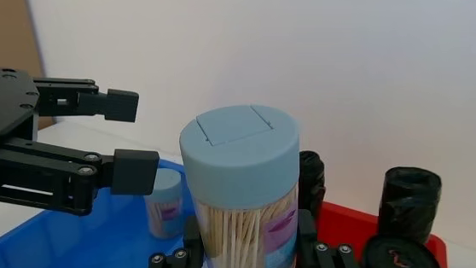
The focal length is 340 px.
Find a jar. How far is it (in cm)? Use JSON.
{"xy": [239, 149], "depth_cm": 11.9}
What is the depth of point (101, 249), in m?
0.42
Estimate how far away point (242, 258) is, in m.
0.14
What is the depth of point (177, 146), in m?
0.64
